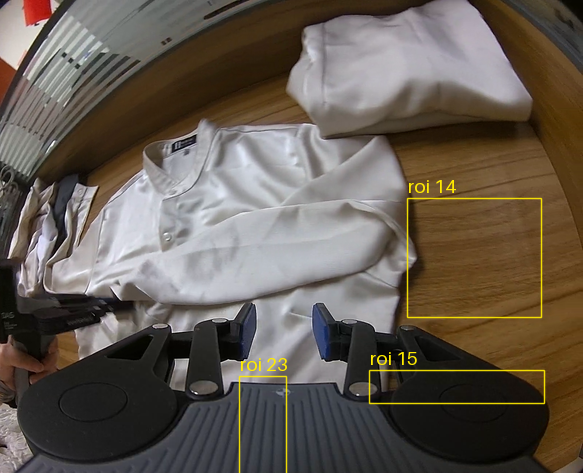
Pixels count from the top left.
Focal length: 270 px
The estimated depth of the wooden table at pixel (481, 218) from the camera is 8 in.
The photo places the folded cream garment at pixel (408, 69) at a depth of 8 in.
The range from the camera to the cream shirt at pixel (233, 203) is 12 in.
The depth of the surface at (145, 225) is 14 in.
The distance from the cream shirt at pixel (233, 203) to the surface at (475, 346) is 11 in.
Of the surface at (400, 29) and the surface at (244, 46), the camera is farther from the surface at (244, 46).
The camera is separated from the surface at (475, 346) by 7 in.
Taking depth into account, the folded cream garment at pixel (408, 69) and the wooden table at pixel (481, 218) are 6 in apart.
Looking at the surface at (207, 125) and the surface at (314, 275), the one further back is the surface at (207, 125).
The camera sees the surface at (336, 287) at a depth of 9 in.
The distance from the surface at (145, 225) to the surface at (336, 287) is 11 in.
